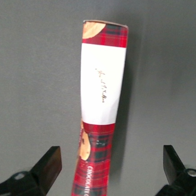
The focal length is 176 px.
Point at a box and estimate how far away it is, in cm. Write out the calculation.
Position in the image: (100, 110)
Endpoints: (81, 107), (117, 110)
Span in the image = sqrt((117 - 81)^2 + (110 - 107)^2) = 36 px
Physical span: about 3.7 cm
Depth = focal length * physical span / span in the image = 176 * 3.7 / 36 = 18.1 cm
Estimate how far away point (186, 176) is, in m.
0.099
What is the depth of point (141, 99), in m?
0.252
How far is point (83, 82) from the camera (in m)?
0.172
